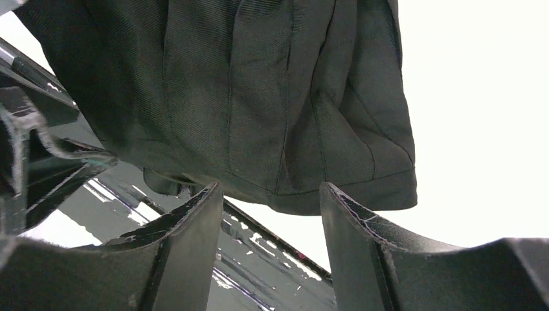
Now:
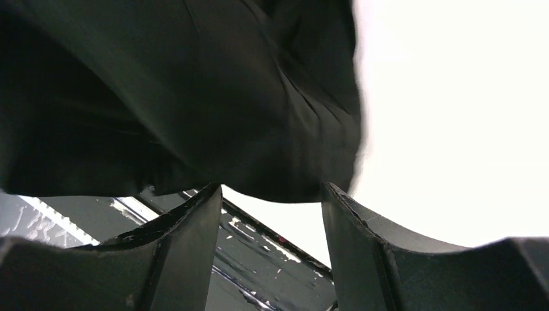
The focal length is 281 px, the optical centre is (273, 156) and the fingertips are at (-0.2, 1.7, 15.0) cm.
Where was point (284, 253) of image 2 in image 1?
[305, 270]
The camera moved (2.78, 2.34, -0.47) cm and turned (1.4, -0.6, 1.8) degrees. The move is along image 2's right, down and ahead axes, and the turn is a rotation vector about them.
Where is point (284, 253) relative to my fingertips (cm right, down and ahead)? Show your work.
Same point in image 1: (305, 270)
Lens distortion: small
With the camera's turn undone = (305, 270) rotated by (-1.4, 0.6, -1.8) degrees = (312, 277)
Shift in x = 312 - 284 = 28 px
Pixels from centre = 312 - 273 = 39 px
Depth = (focal length · move right - pixels from centre · move ahead) / shift = (281 · 2.78 - 39 · (-0.47)) / 28 = (781.18 - (-18.33)) / 28 = 799.51 / 28 = 28.6 cm
Right of the camera = (x - centre x) · depth / focal length = (284 - 273) · 28.6 / 281 = 1.1 cm
Down from the camera = (y - centre y) · depth / focal length = (253 - 156) · 28.6 / 281 = 9.9 cm
Offset = (right, down, depth) - fingertips = (1.1, 9.9, 28.6) - (-0.2, 1.7, 15.0) = (1.3, 8.2, 13.6) cm
Is that point where the fingertips would close? no
